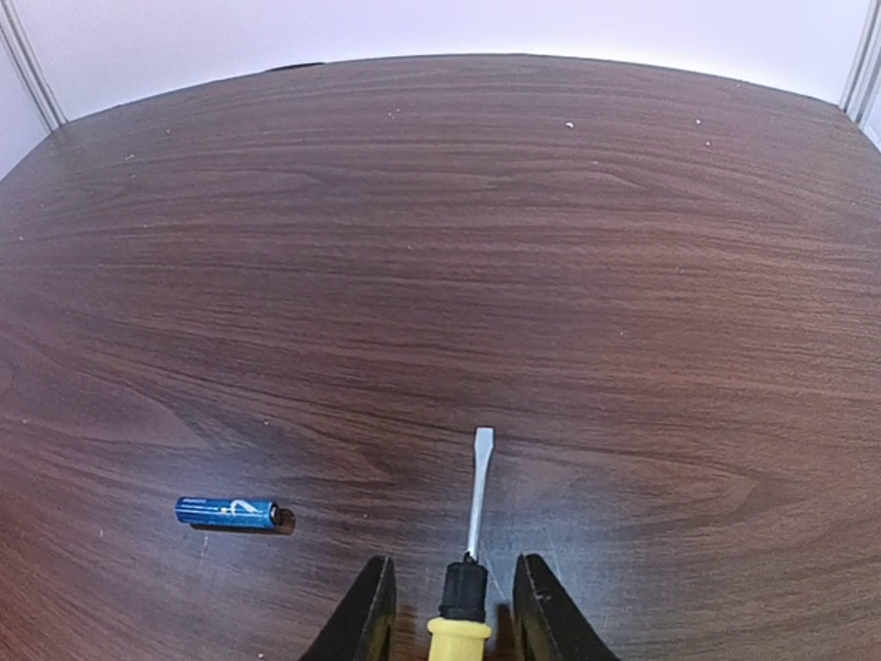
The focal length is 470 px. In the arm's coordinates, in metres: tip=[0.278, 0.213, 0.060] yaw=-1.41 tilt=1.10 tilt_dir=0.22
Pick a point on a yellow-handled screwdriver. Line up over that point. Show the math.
Yellow-handled screwdriver: pixel (460, 632)
Spot straight below the gripper: (456, 580)
Offset right in the image ~ 0.001 m
Offset up in the image ~ -0.012 m
Image right, in the arm's axes = (cos(yaw), sin(yaw)) = (cos(-1.41), sin(-1.41)) = (0.160, -0.987)
Image up, in the arm's axes = (-sin(yaw), cos(yaw)) = (0.987, 0.160)
Move = offset right * image right + offset up * image up = 0.001 * (0.160, -0.987) + (-0.012) * (0.987, 0.160) = (-0.012, -0.003) m
Goal = tip + move = (0.278, 0.213) + (-0.012, -0.003) = (0.266, 0.210) m
Length of the move = sqrt((-0.012)**2 + (-0.003)**2) = 0.012 m
Lined up before moving (within 0.02 m)? 0.012 < 0.02, so yes
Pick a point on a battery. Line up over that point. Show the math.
Battery: pixel (225, 512)
Spot straight below the gripper: (456, 580)
Offset right in the image ~ -0.090 m
Offset up in the image ~ 0.027 m
Image right, in the arm's axes = (cos(yaw), sin(yaw)) = (cos(-1.41), sin(-1.41)) = (0.160, -0.987)
Image up, in the arm's axes = (-sin(yaw), cos(yaw)) = (0.987, 0.160)
Move = offset right * image right + offset up * image up = -0.090 * (0.160, -0.987) + 0.027 * (0.987, 0.160) = (0.012, 0.093) m
Goal = tip + move = (0.278, 0.213) + (0.012, 0.093) = (0.290, 0.306) m
Length of the move = sqrt(0.012**2 + 0.093**2) = 0.094 m
Lined up before moving (within 0.02 m)? 0.094 >= 0.02, so no
